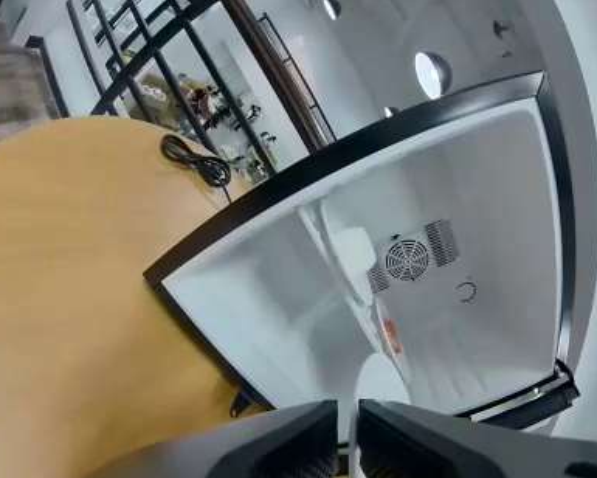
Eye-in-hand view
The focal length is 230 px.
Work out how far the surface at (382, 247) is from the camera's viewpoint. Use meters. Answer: 0.394 m
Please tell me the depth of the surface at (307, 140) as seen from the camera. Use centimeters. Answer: 86.4 cm
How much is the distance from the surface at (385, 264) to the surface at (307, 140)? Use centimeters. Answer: 63.0 cm
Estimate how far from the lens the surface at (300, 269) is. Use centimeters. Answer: 44.4 cm
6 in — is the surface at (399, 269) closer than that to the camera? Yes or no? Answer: No
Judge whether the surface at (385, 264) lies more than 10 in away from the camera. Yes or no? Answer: Yes
